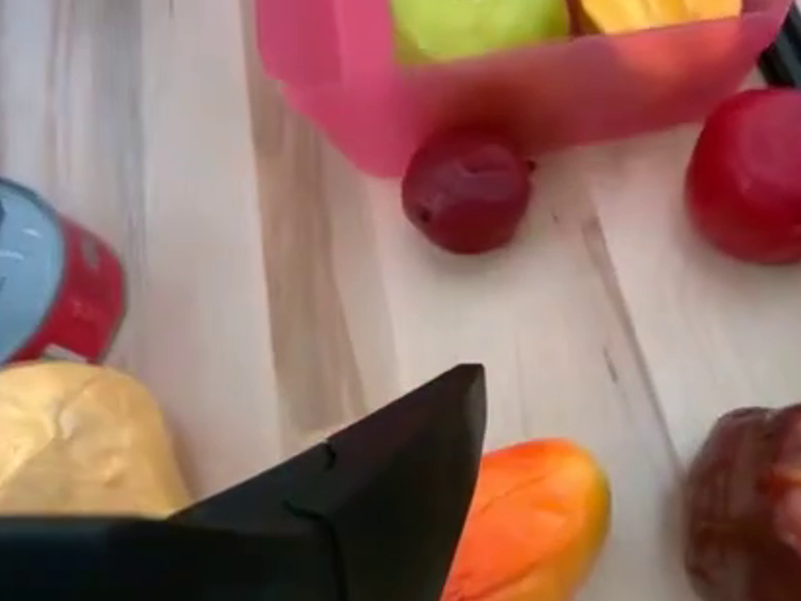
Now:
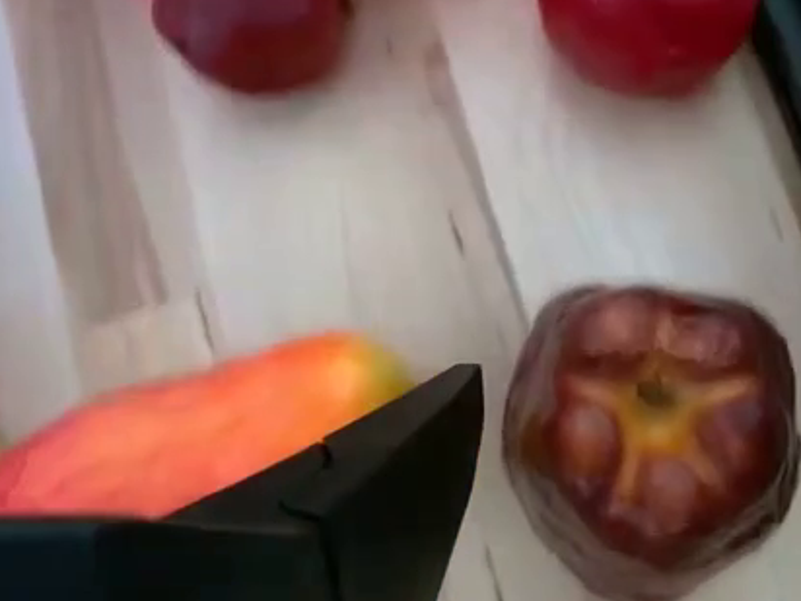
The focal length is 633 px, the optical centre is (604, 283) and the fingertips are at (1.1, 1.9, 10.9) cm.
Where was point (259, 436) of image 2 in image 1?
[508, 519]
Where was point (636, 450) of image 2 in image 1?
out of view
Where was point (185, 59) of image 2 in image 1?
[420, 227]
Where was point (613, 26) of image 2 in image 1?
[756, 210]
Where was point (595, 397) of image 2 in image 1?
out of view
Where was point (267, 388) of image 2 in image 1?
[509, 479]
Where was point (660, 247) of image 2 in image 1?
[779, 385]
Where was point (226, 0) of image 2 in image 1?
[463, 186]
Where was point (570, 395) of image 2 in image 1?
[786, 481]
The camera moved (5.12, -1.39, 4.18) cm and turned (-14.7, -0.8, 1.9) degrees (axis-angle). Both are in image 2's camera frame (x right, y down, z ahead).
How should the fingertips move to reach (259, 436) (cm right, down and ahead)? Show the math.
Match in image 1: (508, 519)
Lens distortion: small
Corrected for the turn = (508, 519) rotated by (14.7, 0.8, -1.9) degrees = (527, 349)
Shift in x = 527 - 259 = 268 px
Pixels from centre = 527 - 604 = -77 px
Depth = (focal length · move right - pixels from centre · move ahead) / shift = (633 · 5.12 - (-77) · 4.18) / 268 = (3240.96 - (-321.86)) / 268 = 3562.82 / 268 = 13.3 cm
Right of the camera = (x - centre x) · depth / focal length = (259 - 604) · 13.3 / 633 = -7.2 cm
Down from the camera = (y - centre y) · depth / focal length = (436 - 283) · 13.3 / 633 = 3.2 cm
Offset = (right, down, depth) - fingertips = (-7.2, 3.2, 13.3) - (1.1, 1.9, 10.9) = (-8.3, 1.3, 2.4) cm
Between the fingers? no
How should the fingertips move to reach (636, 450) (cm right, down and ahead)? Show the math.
Match in image 1: out of view, so can't triangulate
Estimated depth ≈ 10.7 cm
Right of the camera = (x - centre x) · depth / focal length = (636 - 604) · 10.7 / 633 = 0.5 cm
Down from the camera = (y - centre y) · depth / focal length = (450 - 283) · 10.7 / 633 = 2.8 cm
Offset = (right, down, depth) - fingertips = (0.5, 2.8, 10.7) - (1.1, 1.9, 10.9) = (-0.6, 0.9, -0.2) cm
Between the fingers? yes
